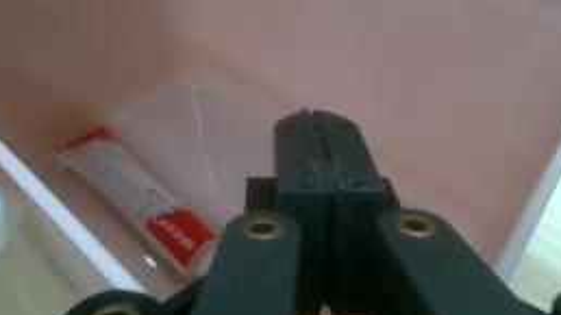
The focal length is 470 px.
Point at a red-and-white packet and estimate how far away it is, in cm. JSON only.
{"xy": [94, 157], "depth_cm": 25.7}
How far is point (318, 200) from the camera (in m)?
0.079
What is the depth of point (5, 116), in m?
0.237
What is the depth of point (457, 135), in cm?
21.8
